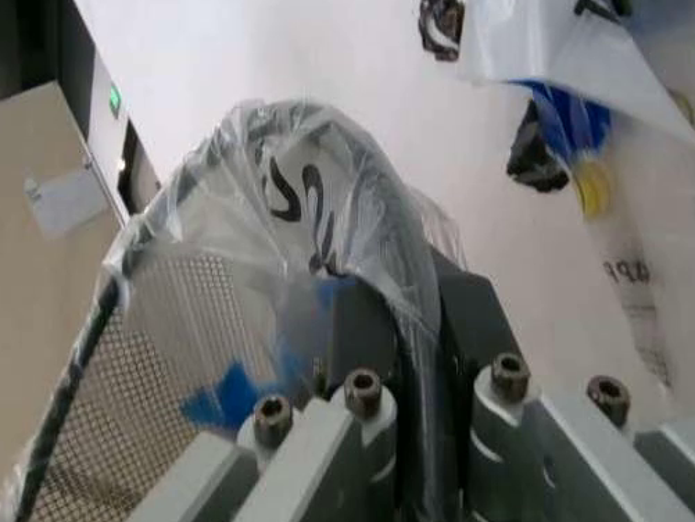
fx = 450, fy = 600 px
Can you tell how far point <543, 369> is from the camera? Its depth is about 467 millimetres.
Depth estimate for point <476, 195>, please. 464 millimetres.
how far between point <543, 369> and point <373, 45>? I get 317 millimetres.
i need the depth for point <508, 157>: About 429 millimetres.
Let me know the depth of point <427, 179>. The depth is 500 millimetres.
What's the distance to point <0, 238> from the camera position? Approximately 1959 millimetres.
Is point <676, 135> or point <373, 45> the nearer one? Point <676, 135> is the nearer one.
